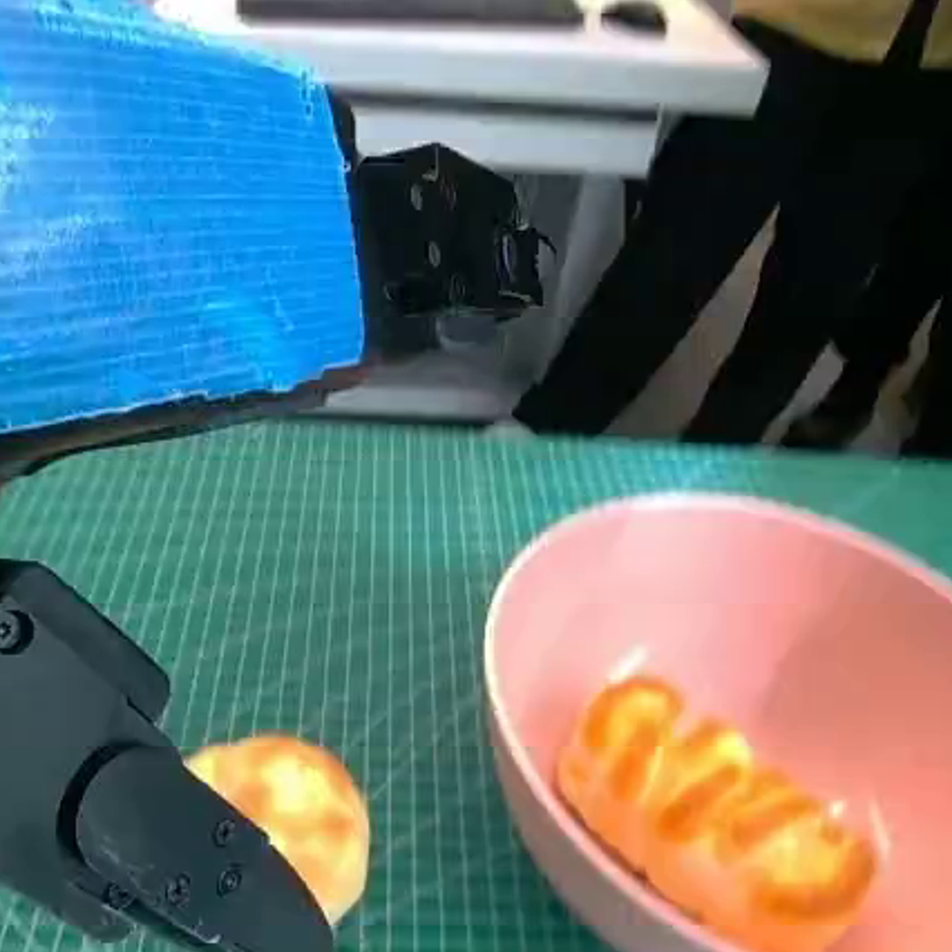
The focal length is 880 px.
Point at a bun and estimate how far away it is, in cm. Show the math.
Location: (298, 821)
Edges: (240, 739), (365, 874)
Apparent size = sqrt((365 - 240)^2 + (874 - 739)^2) = 184 px
True size: about 6.5 cm
Distance = focal length * true size / apparent size = 880 * 6.5 / 184 = 31.1 cm
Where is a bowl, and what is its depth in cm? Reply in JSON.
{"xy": [872, 633], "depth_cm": 34.4}
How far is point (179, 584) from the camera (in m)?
0.437
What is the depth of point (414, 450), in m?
0.534
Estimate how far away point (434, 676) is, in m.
0.407
